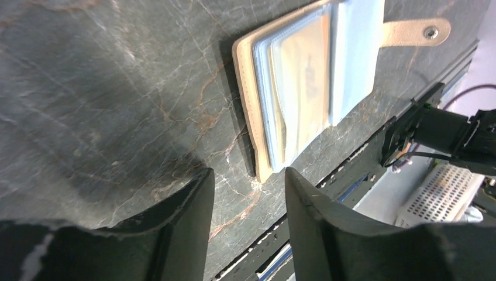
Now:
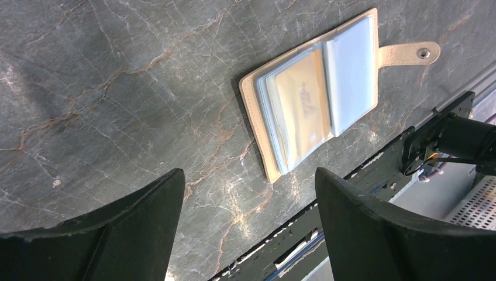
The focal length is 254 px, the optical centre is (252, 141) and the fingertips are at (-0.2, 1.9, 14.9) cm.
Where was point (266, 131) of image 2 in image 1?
[261, 117]
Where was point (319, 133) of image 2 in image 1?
[318, 121]
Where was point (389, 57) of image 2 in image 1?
[390, 35]
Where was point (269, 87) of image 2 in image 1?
[272, 57]
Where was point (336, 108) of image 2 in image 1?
[337, 91]
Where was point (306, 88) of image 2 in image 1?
[311, 64]
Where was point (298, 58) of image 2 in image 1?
[307, 22]
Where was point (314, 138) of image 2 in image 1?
[313, 127]
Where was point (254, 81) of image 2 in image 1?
[252, 47]
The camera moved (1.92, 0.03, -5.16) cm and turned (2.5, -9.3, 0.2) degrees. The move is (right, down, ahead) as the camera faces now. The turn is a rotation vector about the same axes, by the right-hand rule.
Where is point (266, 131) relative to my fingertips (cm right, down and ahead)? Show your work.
Match in image 1: (261, 117)
Lens distortion: small
With the camera's turn undone = (261, 117) rotated by (-2.5, 9.3, -0.2) degrees = (303, 128)
Shift in x = 303 - 266 = 37 px
Pixels from centre = 303 - 252 = 51 px
Depth = (focal length × move right - pixels from centre × move ahead) / shift = (254 × 1.92 - 51 × (-5.16)) / 37 = (487.68 - (-263.16)) / 37 = 750.84 / 37 = 20.3 cm
Right of the camera = (x - centre x) × depth / focal length = (266 - 252) × 20.3 / 254 = 1.1 cm
Down from the camera = (y - centre y) × depth / focal length = (131 - 141) × 20.3 / 254 = -0.8 cm
From the fingertips = (right, down, depth) - fingertips = (1.1, -0.8, 20.3) - (-0.2, 1.9, 14.9) = (1.3, -2.7, 5.4) cm
Between the fingers? no
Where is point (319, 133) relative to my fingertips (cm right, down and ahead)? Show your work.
Match in image 1: (318, 121)
Lens distortion: small
With the camera's turn undone = (318, 121) rotated by (-2.5, 9.3, -0.2) degrees = (364, 131)
Shift in x = 364 - 319 = 45 px
Pixels from centre = 364 - 252 = 112 px
Depth = (focal length × move right - pixels from centre × move ahead) / shift = (254 × 1.92 - 112 × (-5.16)) / 45 = (487.68 - (-577.92)) / 45 = 1065.6 / 45 = 23.7 cm
Right of the camera = (x - centre x) × depth / focal length = (319 - 252) × 23.7 / 254 = 6.3 cm
Down from the camera = (y - centre y) × depth / focal length = (133 - 141) × 23.7 / 254 = -0.7 cm
From the fingertips = (right, down, depth) - fingertips = (6.3, -0.7, 23.7) - (-0.2, 1.9, 14.9) = (6.5, -2.6, 8.8) cm
Between the fingers? no
